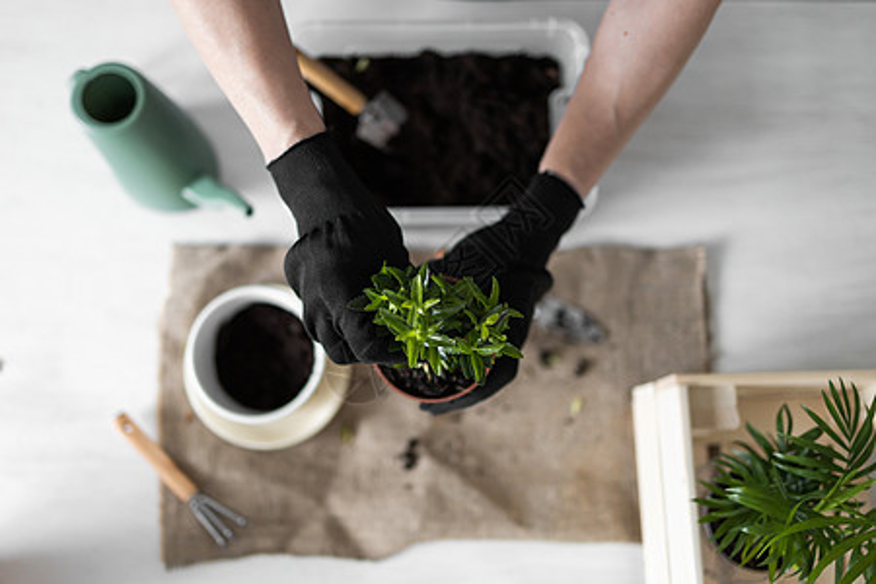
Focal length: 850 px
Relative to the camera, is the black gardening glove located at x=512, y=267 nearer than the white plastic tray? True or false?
true
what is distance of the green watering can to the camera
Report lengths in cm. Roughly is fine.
74
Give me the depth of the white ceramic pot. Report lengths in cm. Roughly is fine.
75
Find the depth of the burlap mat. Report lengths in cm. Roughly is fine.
82
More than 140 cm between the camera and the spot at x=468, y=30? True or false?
false
